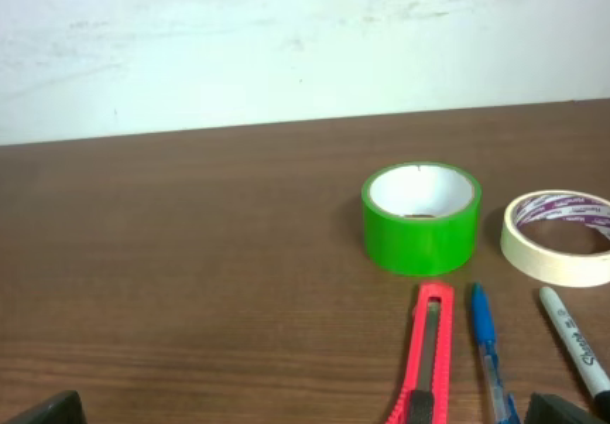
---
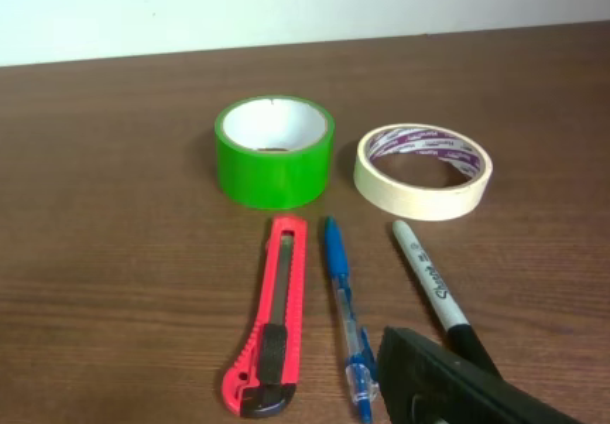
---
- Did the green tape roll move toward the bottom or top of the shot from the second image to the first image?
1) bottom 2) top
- 1
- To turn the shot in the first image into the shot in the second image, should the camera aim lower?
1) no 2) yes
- 2
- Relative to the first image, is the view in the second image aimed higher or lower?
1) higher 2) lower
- 2
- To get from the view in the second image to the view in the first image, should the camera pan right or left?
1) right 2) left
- 2
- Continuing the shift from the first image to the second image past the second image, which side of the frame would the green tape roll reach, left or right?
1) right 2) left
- 2
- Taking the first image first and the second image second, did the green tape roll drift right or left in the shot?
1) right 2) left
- 2
